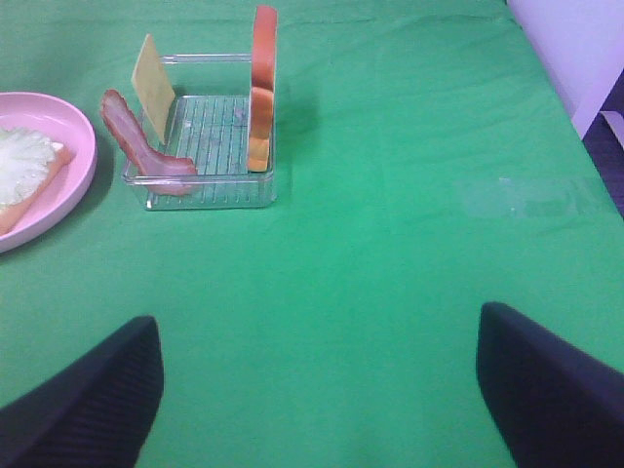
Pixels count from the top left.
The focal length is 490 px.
Operator: Point <586, 445> or point <326, 219>, farther from camera?
Robot: point <326, 219>
Operator: Of point <392, 49> and point <267, 70>, which is a longer way from the camera?
Robot: point <392, 49>
Operator: From the camera's point of view, which is nearer: point <257, 388> or point <248, 159>?
Robot: point <257, 388>
Operator: Let me check the distance from point <257, 388> to point <392, 49>. Answer in centimeters. A rough figure will do.
Robot: 45
Operator: How far off is point <363, 29> from whoever took this picture, in centimeters? A rough figure will do.
Robot: 65
Operator: how far is point <267, 70> from point <248, 159> in real life
Answer in centimeters. A rough figure will do.
Robot: 9
